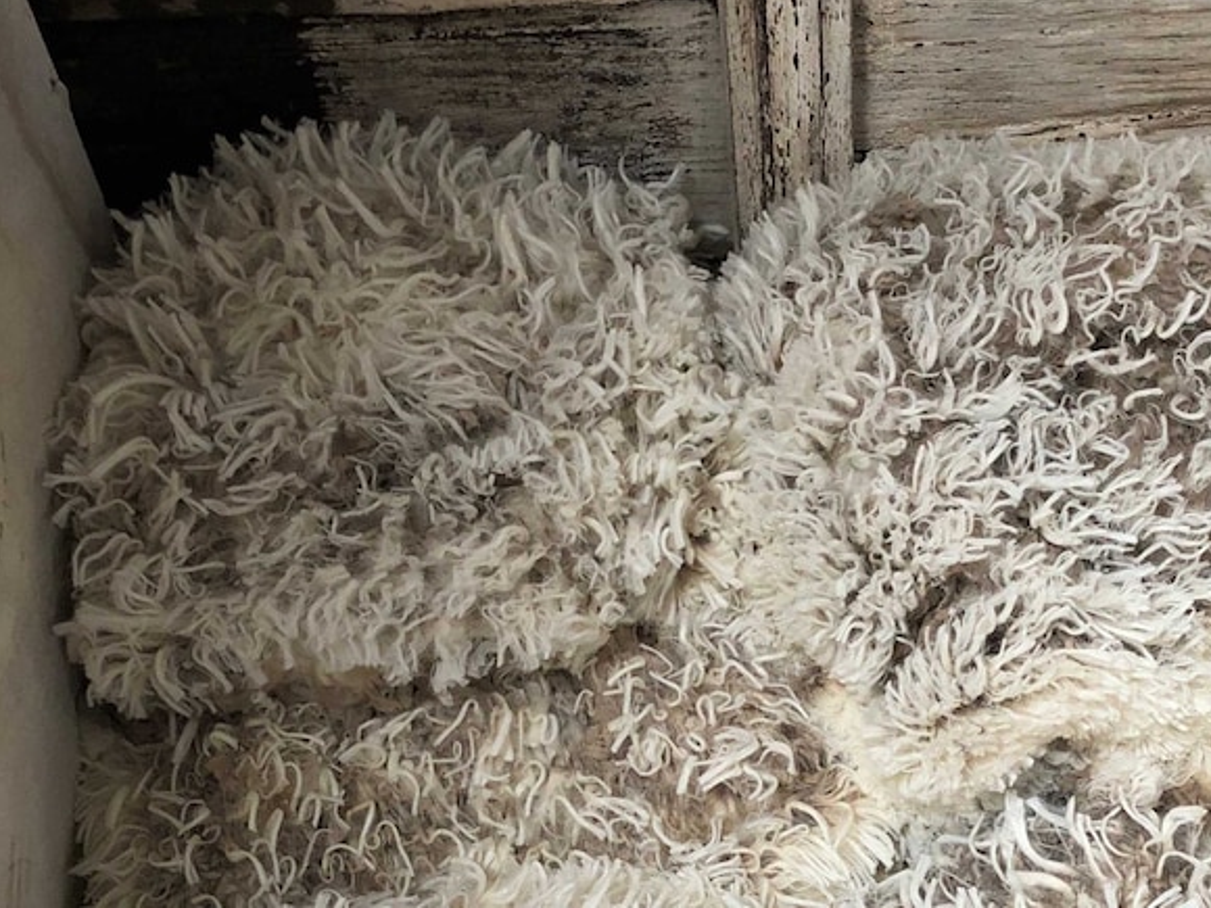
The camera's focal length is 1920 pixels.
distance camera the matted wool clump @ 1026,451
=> The depth at the matted wool clump @ 1026,451 is 1.22 m.
